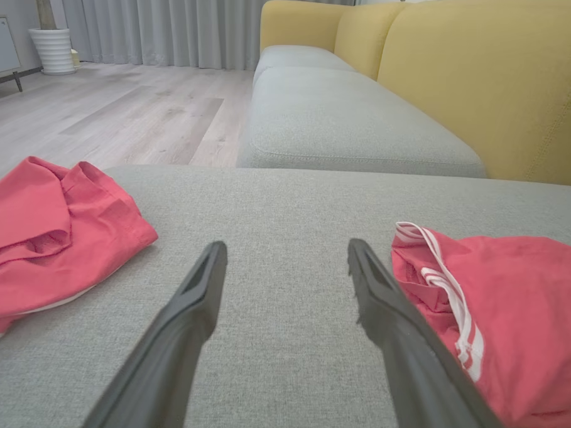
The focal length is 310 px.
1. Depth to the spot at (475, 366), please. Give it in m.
Approx. 0.17m.
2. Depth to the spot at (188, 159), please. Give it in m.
Approx. 1.40m.
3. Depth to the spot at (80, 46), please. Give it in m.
Approx. 3.32m.
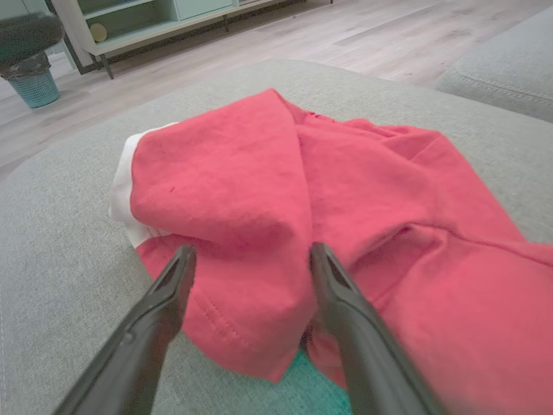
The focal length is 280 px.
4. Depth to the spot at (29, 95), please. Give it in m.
Approx. 1.40m.
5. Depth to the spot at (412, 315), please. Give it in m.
Approx. 0.09m.
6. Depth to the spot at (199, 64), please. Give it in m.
Approx. 1.71m.
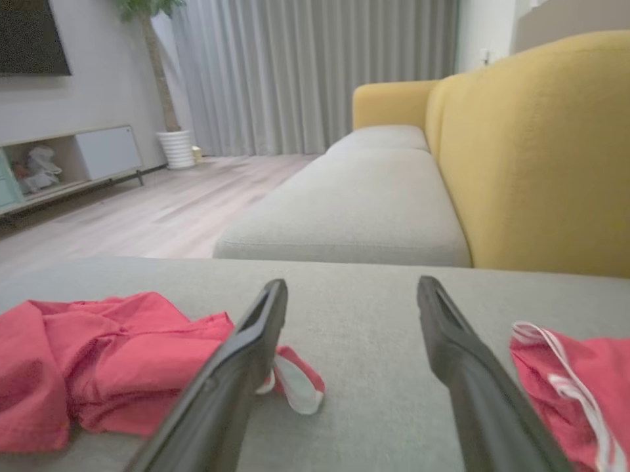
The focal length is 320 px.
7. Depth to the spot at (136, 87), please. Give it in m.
Approx. 3.27m.
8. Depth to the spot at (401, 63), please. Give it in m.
Approx. 3.38m.
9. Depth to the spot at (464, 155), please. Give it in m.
Approx. 0.82m.
